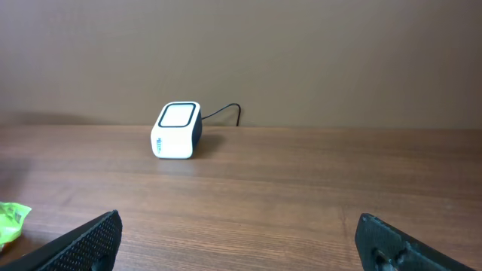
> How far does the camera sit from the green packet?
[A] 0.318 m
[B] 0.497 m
A
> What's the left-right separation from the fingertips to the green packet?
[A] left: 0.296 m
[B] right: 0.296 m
A
